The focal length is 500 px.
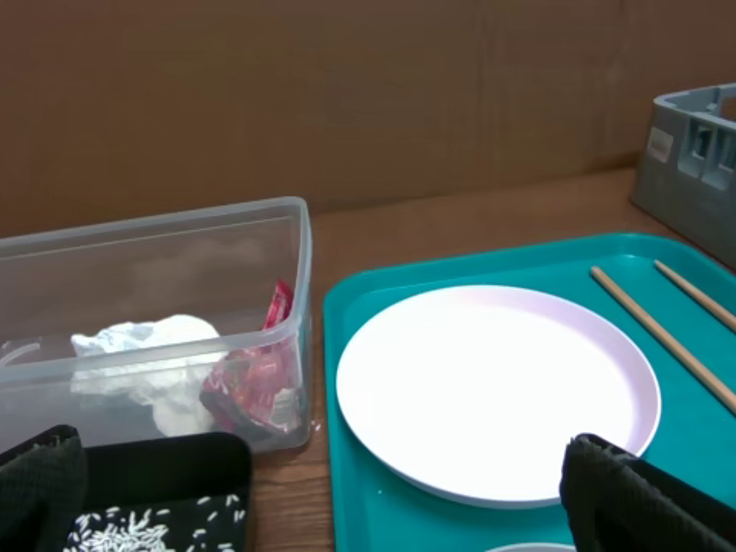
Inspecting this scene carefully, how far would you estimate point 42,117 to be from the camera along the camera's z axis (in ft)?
1.807

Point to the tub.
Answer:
(66, 292)

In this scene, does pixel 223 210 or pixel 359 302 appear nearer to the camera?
pixel 223 210

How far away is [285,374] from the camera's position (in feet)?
0.880

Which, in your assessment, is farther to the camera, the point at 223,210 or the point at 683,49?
the point at 683,49

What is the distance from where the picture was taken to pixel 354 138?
1.889 ft

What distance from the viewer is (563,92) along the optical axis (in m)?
0.570

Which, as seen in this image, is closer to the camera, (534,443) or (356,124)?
(534,443)

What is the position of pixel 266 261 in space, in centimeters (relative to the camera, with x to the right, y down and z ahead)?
(-8.6, -1.2, 41.3)

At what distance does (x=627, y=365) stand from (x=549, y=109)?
361 mm

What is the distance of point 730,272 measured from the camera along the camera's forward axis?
0.422 meters

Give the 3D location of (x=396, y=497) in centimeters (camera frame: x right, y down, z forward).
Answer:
(1.5, 11.9, 26.8)

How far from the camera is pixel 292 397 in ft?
0.917

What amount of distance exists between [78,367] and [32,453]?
7.62 inches

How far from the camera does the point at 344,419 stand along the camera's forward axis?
307 mm

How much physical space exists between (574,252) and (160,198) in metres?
0.473

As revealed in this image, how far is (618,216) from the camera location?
1.715 ft

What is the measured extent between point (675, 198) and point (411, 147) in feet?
0.877

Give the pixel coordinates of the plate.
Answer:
(494,385)
